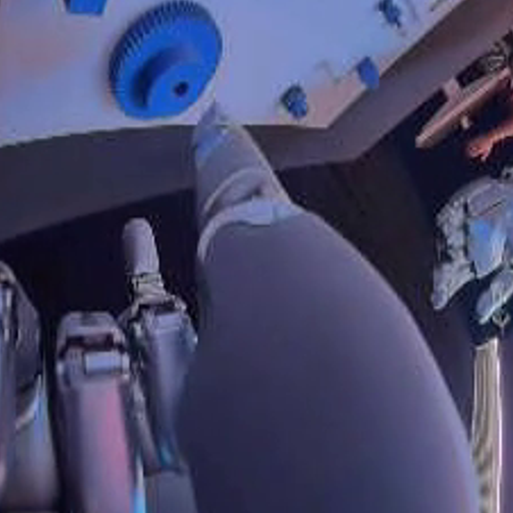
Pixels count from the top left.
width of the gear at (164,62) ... 5.7 cm.
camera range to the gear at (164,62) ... 13.0 cm.
